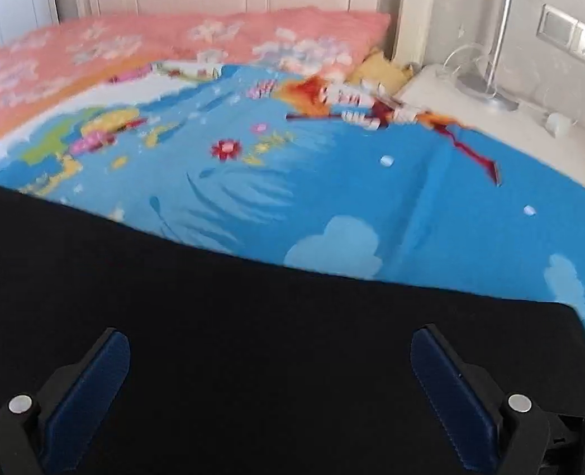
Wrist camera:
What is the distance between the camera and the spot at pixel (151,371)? Around 6.2 inches
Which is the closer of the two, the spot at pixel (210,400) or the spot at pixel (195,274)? The spot at pixel (210,400)
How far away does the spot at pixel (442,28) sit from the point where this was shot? Around 26.3 inches
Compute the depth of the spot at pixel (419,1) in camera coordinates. Around 23.7 inches
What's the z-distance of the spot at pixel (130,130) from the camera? Around 15.3 inches
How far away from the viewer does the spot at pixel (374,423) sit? Around 5.7 inches
